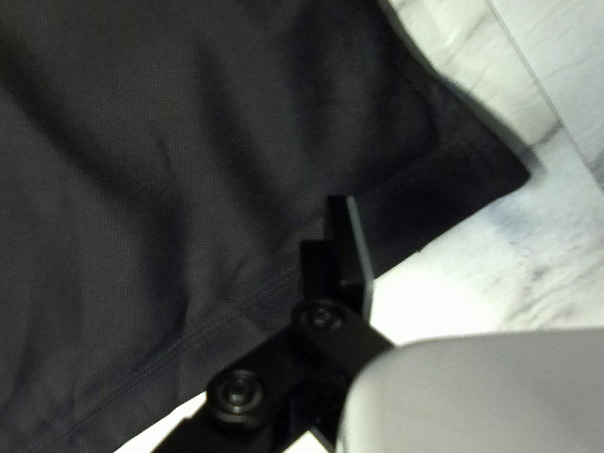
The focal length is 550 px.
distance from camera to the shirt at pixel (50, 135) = 15.5 centimeters
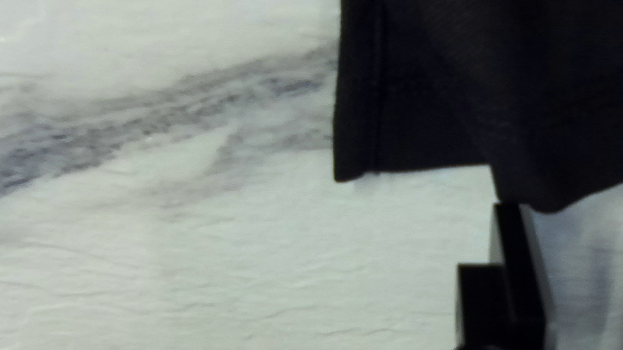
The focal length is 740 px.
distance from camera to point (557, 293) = 17.5 centimeters
